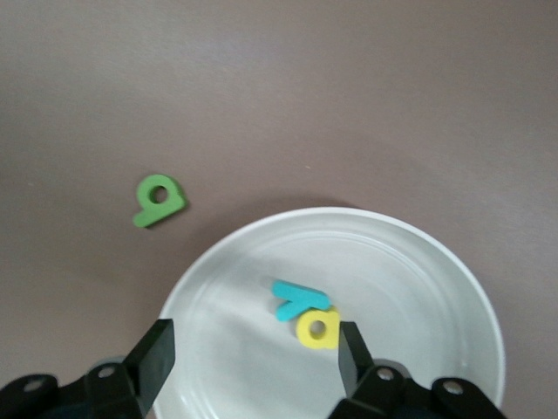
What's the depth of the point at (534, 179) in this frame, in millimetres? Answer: 196 millimetres
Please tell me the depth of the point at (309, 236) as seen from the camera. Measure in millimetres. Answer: 192 millimetres
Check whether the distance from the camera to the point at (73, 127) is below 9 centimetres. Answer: nope
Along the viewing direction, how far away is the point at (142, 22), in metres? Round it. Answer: 0.19 metres
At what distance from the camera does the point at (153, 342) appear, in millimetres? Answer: 128 millimetres
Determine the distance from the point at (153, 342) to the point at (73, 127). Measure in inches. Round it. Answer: 6 inches
